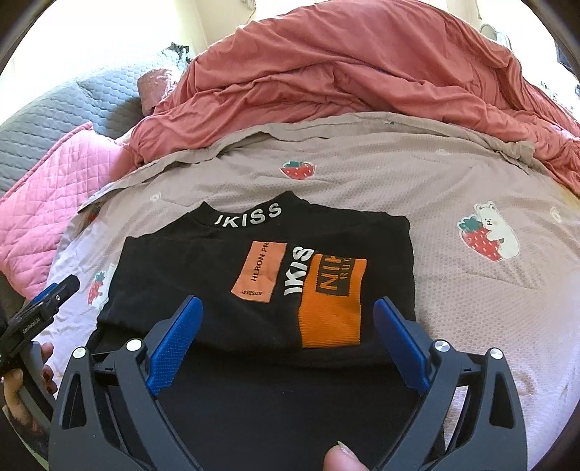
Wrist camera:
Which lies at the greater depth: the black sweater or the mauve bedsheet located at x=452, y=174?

mauve bedsheet

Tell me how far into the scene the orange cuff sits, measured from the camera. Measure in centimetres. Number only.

18

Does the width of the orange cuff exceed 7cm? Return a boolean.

false

